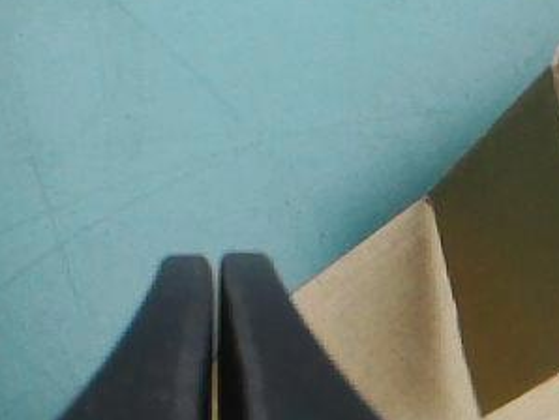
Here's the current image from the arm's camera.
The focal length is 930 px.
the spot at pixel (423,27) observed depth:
16.8 inches.
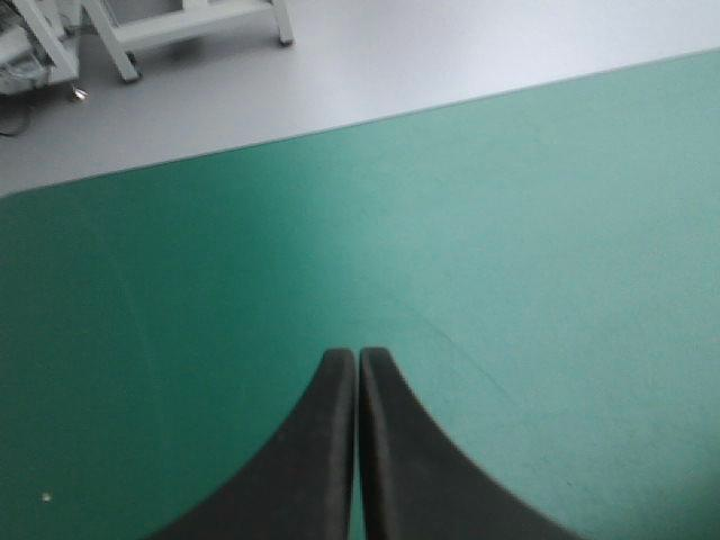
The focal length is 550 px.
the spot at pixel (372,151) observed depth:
21.6 inches.
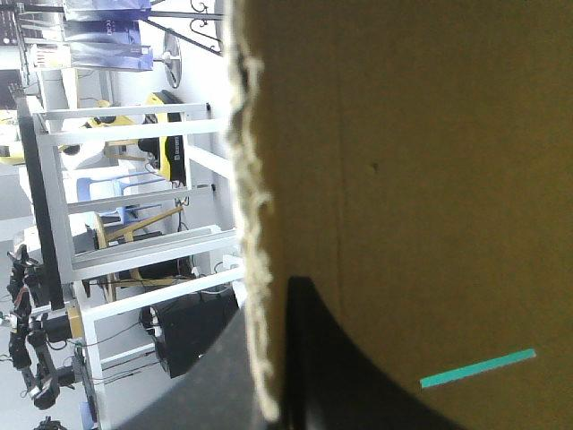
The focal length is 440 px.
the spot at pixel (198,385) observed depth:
2.7 inches.
